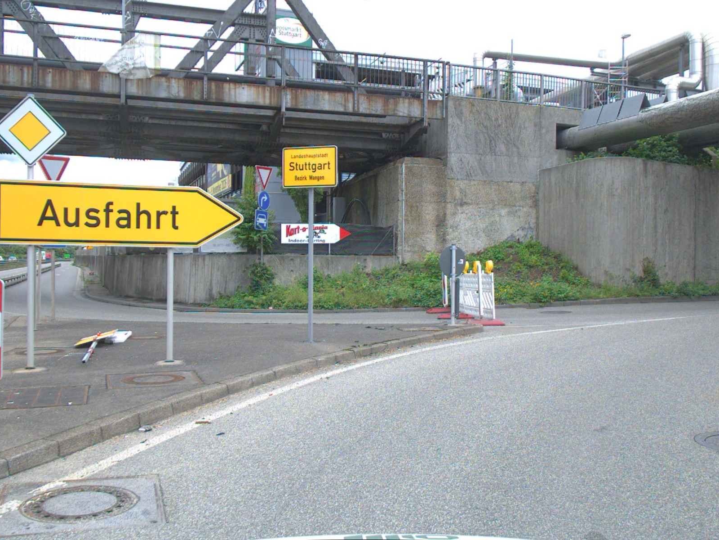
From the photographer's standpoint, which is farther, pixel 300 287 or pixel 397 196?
pixel 397 196

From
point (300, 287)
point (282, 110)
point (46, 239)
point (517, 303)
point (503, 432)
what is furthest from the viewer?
point (282, 110)

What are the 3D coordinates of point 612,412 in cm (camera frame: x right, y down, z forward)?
(259, 139, 742)

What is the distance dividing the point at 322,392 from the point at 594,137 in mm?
20018

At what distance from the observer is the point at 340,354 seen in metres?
10.4

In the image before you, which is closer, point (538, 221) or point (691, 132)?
point (691, 132)

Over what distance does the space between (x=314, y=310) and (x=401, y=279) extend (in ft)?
10.3

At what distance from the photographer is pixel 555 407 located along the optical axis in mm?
7645

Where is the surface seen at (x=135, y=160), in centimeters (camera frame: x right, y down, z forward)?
(-943, -440, 3062)

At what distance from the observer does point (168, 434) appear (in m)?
6.53

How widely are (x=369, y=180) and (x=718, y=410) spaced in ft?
71.3

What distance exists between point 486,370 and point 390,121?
17929 millimetres

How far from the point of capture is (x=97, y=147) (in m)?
28.6

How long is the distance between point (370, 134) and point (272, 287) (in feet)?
29.5

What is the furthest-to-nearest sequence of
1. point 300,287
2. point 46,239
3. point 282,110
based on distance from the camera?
point 282,110
point 300,287
point 46,239

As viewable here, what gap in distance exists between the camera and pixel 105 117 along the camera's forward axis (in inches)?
975

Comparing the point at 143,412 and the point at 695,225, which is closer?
the point at 143,412

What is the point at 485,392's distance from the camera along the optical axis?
27.6 feet

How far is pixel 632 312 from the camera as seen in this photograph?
58.3 ft

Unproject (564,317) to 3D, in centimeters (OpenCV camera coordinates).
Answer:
(488, 106, 1725)

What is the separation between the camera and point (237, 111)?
24996 mm

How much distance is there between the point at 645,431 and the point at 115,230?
6.55m

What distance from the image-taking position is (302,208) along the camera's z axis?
5738cm
